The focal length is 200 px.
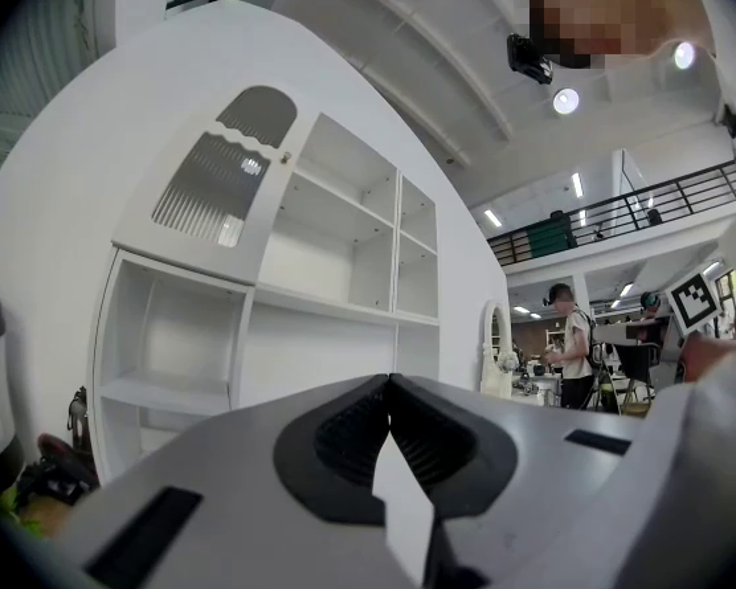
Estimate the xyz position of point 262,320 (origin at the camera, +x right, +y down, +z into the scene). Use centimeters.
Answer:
(-34.9, 9.1, 62.9)

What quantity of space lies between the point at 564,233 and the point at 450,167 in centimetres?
325.7

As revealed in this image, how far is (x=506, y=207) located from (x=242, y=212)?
600.7cm

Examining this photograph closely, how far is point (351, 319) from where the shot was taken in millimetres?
798

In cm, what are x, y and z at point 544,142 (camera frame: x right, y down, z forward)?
(409.0, -351.2, 283.8)

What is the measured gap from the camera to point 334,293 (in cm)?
77.5

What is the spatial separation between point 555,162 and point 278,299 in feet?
18.89

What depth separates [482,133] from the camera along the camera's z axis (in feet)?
11.53

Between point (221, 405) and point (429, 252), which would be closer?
point (221, 405)

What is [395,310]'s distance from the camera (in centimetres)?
63.4

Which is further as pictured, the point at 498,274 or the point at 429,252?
the point at 498,274

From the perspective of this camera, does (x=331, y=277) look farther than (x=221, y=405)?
Yes

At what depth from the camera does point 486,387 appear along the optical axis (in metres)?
1.30

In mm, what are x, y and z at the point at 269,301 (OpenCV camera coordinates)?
(-284, 22, 552)

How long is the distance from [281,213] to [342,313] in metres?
0.41

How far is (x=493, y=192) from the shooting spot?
397.1 cm

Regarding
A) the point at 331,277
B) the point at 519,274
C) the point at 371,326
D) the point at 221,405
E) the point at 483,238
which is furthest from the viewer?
the point at 519,274

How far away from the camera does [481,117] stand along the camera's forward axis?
10.430 feet

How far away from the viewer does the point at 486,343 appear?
142.1 centimetres

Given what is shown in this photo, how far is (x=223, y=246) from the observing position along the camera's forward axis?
0.34 m

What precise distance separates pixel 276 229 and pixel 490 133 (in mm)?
5687

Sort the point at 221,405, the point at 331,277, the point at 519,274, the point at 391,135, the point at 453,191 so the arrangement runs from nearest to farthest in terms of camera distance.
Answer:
the point at 221,405 < the point at 331,277 < the point at 391,135 < the point at 453,191 < the point at 519,274

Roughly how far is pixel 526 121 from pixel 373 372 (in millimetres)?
6168
